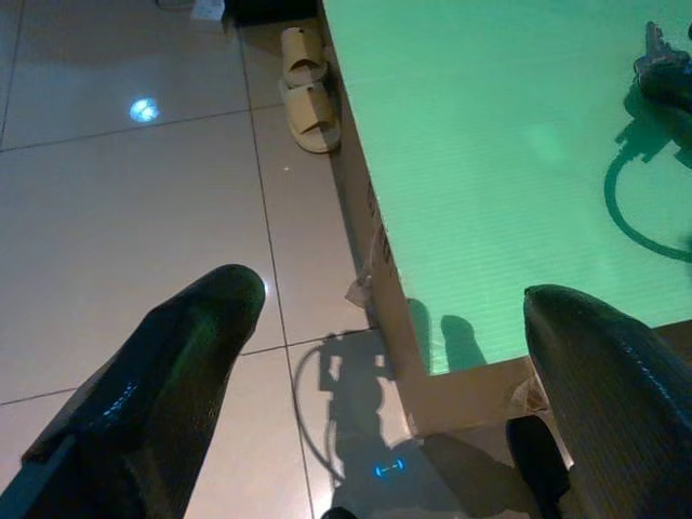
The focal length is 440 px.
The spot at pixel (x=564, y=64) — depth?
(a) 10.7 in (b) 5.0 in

a

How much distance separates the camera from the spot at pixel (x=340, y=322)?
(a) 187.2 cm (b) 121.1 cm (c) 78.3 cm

c

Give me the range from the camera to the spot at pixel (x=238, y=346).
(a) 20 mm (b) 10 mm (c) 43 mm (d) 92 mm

d

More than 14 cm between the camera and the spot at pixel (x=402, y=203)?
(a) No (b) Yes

b

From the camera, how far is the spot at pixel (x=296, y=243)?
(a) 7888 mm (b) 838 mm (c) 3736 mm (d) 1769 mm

b

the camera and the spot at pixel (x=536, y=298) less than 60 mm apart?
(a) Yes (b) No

b

